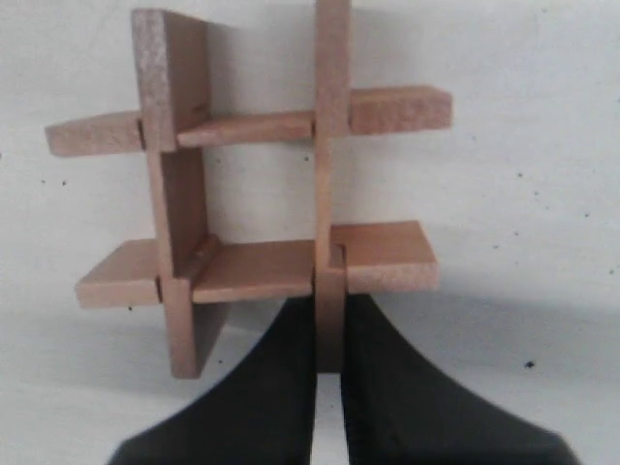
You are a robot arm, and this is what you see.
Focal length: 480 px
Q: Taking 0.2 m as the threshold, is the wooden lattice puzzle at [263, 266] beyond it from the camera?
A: no
